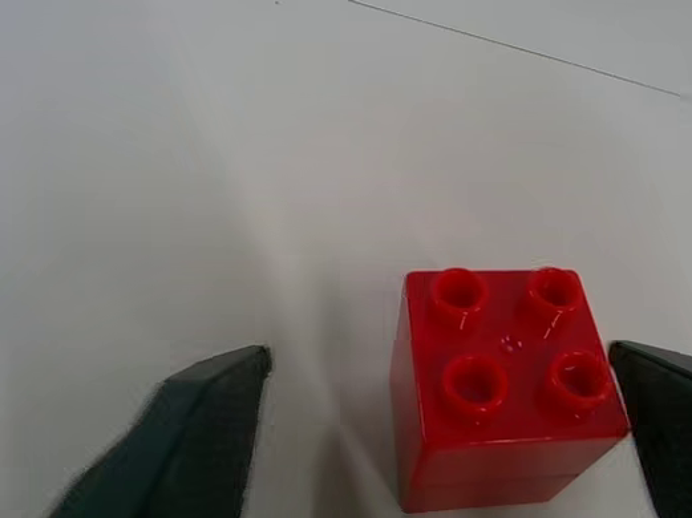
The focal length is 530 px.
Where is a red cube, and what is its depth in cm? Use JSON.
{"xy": [506, 401], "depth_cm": 8.1}
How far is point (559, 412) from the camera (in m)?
0.083
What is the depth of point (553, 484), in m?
0.097
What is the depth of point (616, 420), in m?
0.083
